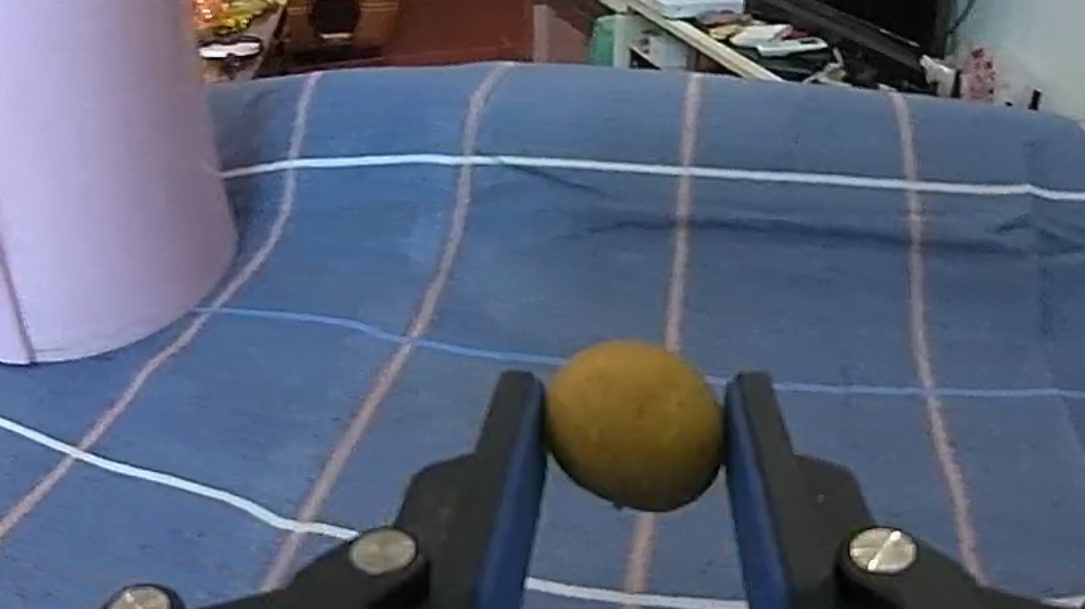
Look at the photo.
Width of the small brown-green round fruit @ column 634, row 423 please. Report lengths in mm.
Approximately 25 millimeters.
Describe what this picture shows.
A black and blue gripper holds a round yellow-brown object above a blue cloth with pale stripes, with a tall pale pink cylindrical object at the left and clutter in the background.
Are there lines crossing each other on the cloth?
Yes, there are.
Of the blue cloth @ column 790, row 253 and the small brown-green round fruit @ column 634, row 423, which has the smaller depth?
The small brown-green round fruit is the nearer one.
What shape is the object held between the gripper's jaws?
It is round, like a slightly flattened ball.
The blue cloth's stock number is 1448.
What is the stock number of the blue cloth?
It is 1448.
